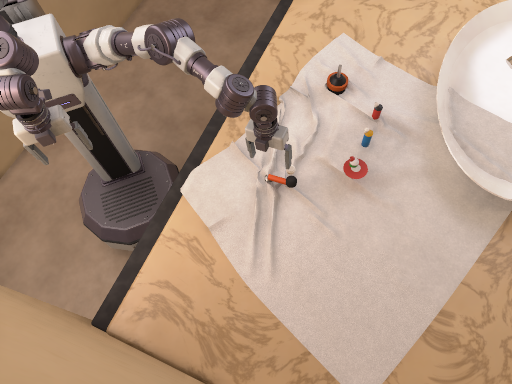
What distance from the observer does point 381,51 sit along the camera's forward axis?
5.112ft

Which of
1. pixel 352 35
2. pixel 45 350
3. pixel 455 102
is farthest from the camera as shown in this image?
pixel 352 35

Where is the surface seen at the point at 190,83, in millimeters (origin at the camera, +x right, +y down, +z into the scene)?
(-434, -719, 2656)

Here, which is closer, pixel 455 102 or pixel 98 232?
pixel 455 102

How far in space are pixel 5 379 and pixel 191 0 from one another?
125.52 inches

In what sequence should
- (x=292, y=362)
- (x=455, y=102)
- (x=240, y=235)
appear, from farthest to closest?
1. (x=455, y=102)
2. (x=240, y=235)
3. (x=292, y=362)

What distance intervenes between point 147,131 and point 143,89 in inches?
13.62

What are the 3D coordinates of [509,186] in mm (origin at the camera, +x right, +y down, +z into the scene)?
(781, -17, 1235)

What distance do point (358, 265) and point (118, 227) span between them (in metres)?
1.233

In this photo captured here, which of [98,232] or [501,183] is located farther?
[98,232]

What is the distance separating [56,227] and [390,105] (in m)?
1.861

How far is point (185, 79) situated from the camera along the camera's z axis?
105.27 inches

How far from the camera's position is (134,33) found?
3.381 ft

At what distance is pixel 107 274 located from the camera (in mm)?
2104

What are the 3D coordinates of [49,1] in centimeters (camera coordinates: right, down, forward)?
(-118.6, -109.4, 230.2)

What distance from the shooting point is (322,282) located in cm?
117.2

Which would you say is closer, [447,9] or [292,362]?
[292,362]

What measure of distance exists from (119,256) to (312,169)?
1291mm

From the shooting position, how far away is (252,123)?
1.074 m

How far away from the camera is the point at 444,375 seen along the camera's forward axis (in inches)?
41.20

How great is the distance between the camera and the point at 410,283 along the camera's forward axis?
1.154 metres

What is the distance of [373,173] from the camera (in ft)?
4.273

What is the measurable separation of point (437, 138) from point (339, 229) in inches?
18.34
